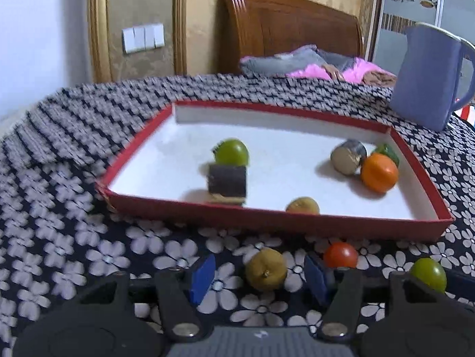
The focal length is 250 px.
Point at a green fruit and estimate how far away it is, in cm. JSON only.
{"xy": [232, 152], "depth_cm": 24.4}
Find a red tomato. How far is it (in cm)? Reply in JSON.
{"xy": [341, 255], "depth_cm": 17.3}
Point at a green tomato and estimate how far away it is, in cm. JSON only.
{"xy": [428, 275], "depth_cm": 14.7}
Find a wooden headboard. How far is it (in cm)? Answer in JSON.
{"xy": [289, 22], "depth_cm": 126.7}
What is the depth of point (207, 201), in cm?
21.9
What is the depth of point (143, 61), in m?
0.808
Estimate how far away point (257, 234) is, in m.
0.202
